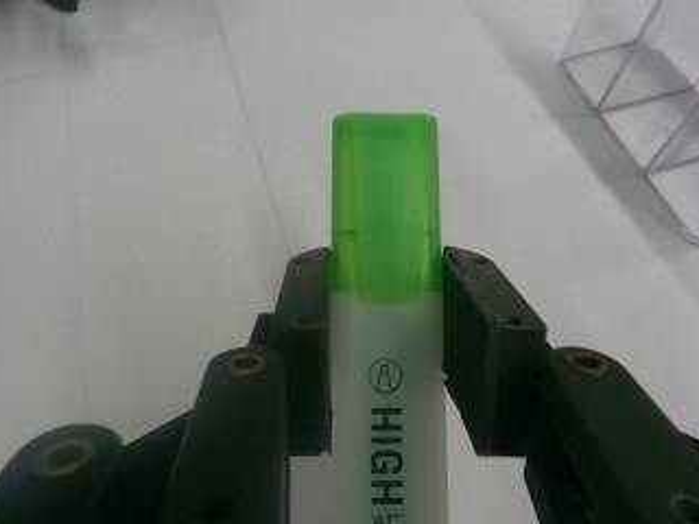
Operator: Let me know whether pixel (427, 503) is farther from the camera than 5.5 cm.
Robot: yes
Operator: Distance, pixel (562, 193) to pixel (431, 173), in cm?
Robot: Straight line: 14.4 cm.
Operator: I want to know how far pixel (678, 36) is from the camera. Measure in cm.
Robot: Around 18.9 cm.
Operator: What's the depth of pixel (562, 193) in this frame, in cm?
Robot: Maybe 22.2 cm.
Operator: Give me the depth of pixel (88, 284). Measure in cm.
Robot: It's roughly 20.0 cm from the lens.
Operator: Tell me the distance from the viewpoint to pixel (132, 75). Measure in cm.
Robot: It's roughly 26.4 cm from the lens.
